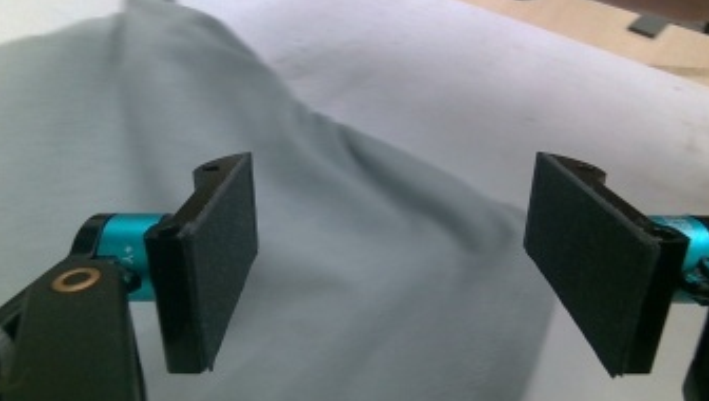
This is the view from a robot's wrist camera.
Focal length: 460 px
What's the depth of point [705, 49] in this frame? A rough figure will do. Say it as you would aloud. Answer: three hundred fourteen millimetres
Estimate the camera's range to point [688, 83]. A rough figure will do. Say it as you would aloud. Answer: two hundred sixty-seven millimetres
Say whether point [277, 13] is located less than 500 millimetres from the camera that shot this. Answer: yep
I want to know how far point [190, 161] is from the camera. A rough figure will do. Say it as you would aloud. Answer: two hundred one millimetres
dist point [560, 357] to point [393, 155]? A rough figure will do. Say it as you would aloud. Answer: one hundred nine millimetres
